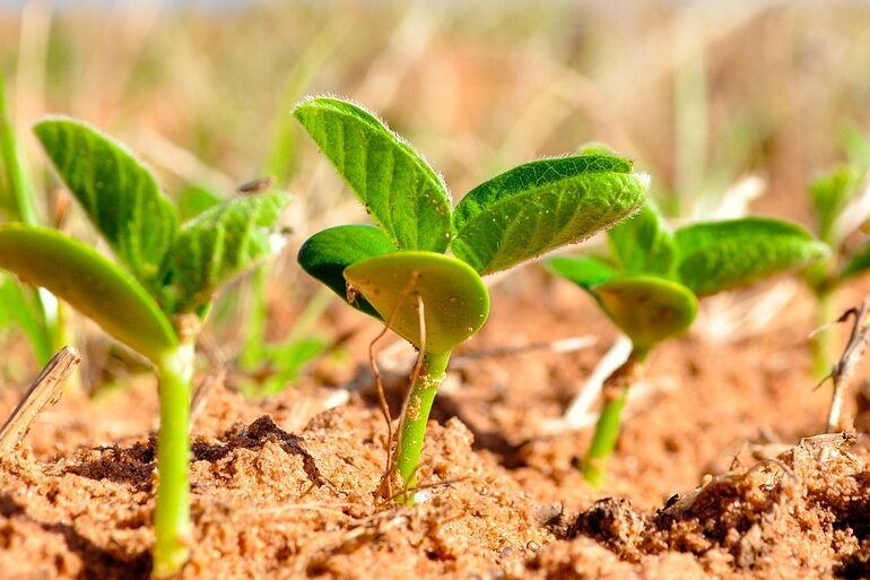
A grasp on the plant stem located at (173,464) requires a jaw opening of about 0.3 cm.
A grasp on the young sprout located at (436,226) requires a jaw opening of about 3.2 cm.
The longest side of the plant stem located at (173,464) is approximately 2.1 cm.
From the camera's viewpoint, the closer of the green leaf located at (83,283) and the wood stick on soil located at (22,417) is the green leaf.
